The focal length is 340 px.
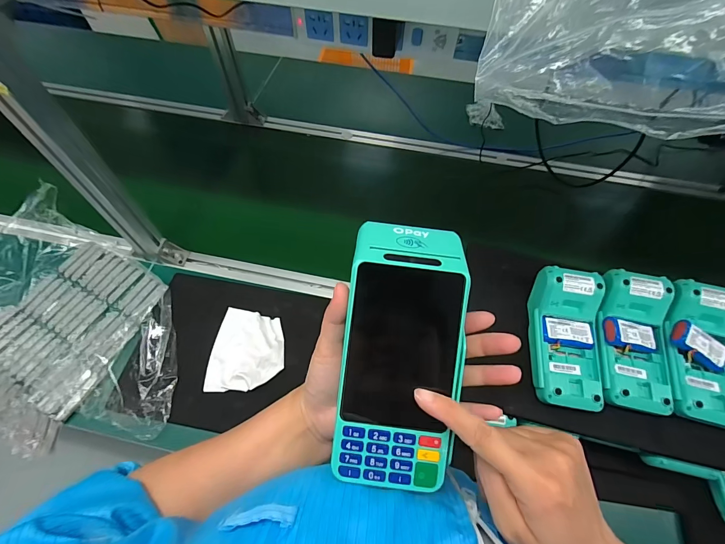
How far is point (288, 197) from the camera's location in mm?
1198

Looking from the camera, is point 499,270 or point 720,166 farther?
point 720,166

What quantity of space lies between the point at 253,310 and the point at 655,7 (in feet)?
1.951

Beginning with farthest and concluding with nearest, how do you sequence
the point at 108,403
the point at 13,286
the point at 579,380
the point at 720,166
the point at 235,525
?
1. the point at 720,166
2. the point at 13,286
3. the point at 108,403
4. the point at 579,380
5. the point at 235,525

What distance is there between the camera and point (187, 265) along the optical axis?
670mm

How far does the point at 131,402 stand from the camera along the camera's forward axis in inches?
20.82

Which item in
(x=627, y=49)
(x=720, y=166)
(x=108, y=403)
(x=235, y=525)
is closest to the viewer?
(x=235, y=525)

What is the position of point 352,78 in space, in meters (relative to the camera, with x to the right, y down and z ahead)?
(-0.028, -0.551, 0.976)

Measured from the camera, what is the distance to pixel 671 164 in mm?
833

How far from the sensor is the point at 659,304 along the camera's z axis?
0.443m

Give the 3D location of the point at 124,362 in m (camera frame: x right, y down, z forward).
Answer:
(-0.392, 0.150, 0.565)

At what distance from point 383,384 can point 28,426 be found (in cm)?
55.0

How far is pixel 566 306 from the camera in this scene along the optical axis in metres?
0.453

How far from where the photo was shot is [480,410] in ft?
0.768

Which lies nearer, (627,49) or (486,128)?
(627,49)

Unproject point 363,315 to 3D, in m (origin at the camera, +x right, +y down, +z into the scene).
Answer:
(0.001, 0.055, 0.436)

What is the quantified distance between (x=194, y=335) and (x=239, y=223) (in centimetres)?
68.4

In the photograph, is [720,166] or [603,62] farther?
[720,166]

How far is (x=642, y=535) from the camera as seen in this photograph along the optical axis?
52.2 cm

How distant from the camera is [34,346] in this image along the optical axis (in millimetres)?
583

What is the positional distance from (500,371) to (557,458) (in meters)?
0.056

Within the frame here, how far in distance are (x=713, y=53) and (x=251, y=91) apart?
3.159 feet

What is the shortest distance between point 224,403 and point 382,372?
275mm
